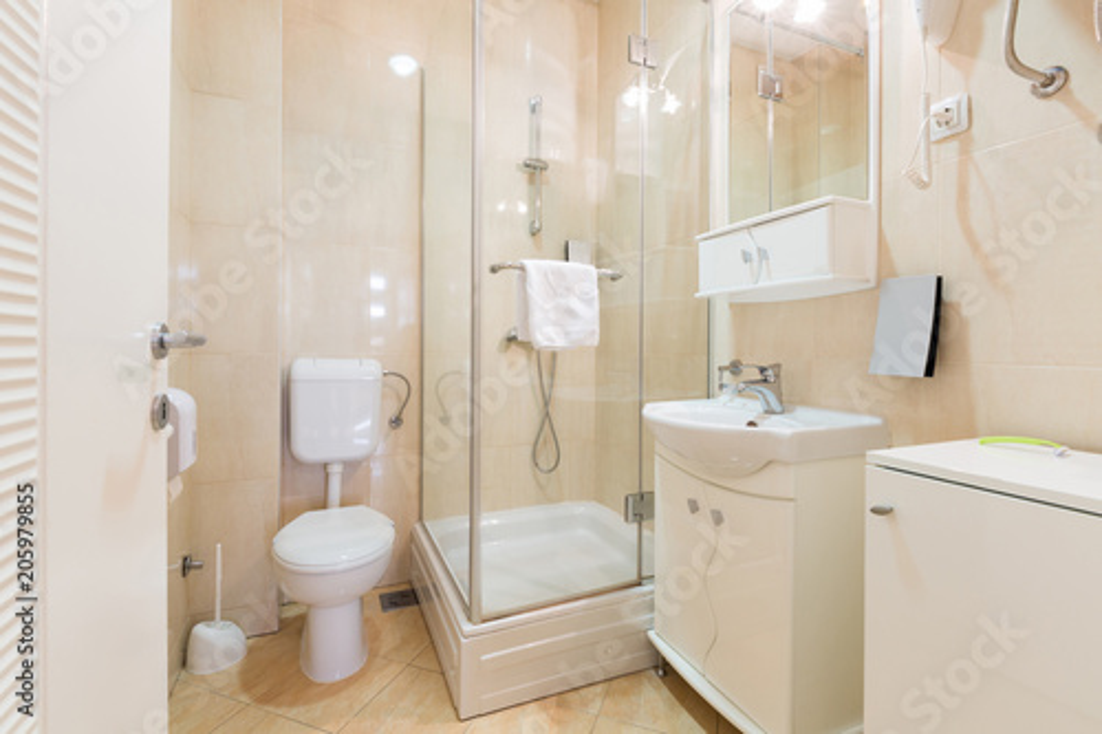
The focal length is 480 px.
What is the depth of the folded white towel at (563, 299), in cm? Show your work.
Endpoints: (557, 260), (557, 350)
Real size: about 30.7 cm
Apparent size = 350 - 260 = 90 px
Depth = focal length * real size / apparent size = 480 * 30.7 / 90 = 163.7 cm
